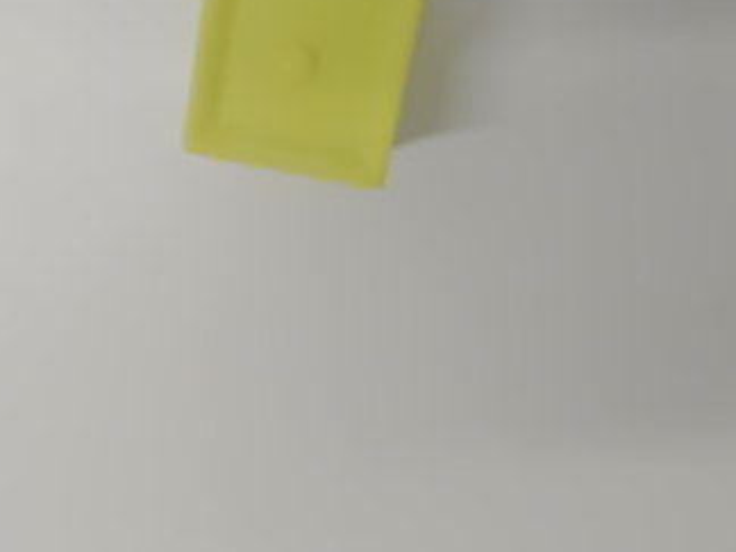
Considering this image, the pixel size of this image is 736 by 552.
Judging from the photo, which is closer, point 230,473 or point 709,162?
point 709,162

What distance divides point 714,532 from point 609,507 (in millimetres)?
38

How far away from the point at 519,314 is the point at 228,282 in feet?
0.306

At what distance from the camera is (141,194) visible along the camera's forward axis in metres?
0.352

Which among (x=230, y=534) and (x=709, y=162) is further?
(x=230, y=534)

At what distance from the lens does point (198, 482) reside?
38.1 cm

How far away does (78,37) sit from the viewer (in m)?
0.338

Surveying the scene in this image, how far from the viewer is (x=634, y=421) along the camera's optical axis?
1.247 ft

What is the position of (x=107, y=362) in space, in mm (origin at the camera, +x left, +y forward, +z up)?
(84, 368, -28)

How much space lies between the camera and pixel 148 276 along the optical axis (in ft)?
1.181

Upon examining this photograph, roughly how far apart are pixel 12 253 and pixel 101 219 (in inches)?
1.18

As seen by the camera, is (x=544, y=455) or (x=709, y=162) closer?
(x=709, y=162)

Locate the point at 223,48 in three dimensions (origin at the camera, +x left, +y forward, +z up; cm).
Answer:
(3.6, 28.9, 5.6)

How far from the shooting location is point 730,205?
360mm

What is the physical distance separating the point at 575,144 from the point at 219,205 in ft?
0.361

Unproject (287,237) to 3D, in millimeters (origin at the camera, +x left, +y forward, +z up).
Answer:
(25, 358, 12)

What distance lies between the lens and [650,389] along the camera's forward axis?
0.377 m

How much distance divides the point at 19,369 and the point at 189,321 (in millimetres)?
58

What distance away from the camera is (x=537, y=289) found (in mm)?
366

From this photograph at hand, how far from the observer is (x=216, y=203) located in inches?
13.93
